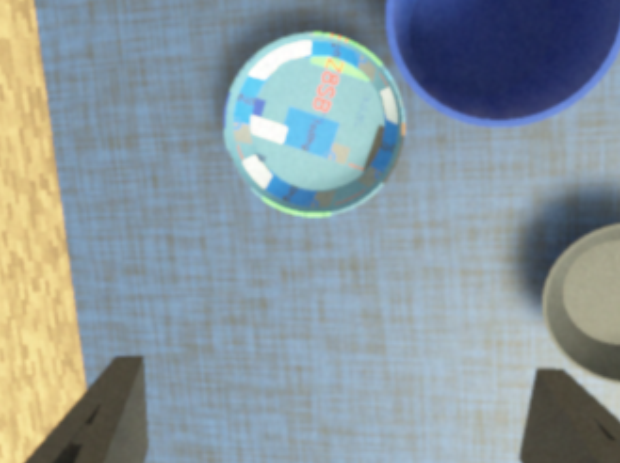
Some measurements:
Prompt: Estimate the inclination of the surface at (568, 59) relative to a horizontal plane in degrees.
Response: 85°

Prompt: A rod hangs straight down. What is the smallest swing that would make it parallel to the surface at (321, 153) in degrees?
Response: 90°

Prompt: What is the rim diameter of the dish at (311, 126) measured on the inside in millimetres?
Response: 89mm

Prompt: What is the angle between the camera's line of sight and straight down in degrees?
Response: 18°

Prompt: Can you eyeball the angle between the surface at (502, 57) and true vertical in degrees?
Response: 90°

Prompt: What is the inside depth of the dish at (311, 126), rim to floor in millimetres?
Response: 16mm

